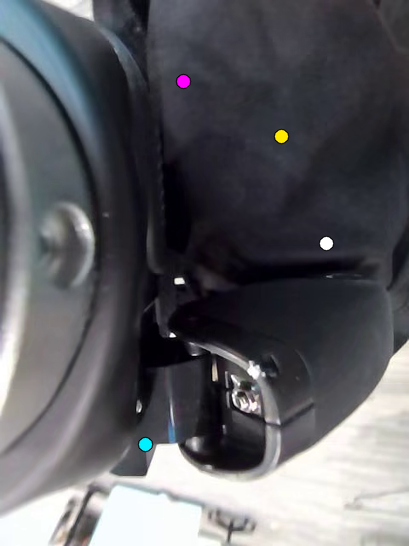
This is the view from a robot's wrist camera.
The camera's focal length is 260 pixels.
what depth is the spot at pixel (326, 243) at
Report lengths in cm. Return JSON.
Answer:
{"result_cm": 9.3}
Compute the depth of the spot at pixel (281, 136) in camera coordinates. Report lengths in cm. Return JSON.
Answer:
{"result_cm": 9.1}
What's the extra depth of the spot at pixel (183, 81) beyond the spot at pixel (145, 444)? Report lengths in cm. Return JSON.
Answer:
{"result_cm": 3.4}
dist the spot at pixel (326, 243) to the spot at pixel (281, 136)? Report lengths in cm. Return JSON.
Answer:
{"result_cm": 4.1}
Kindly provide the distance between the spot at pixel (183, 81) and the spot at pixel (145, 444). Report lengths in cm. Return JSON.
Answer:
{"result_cm": 11.7}
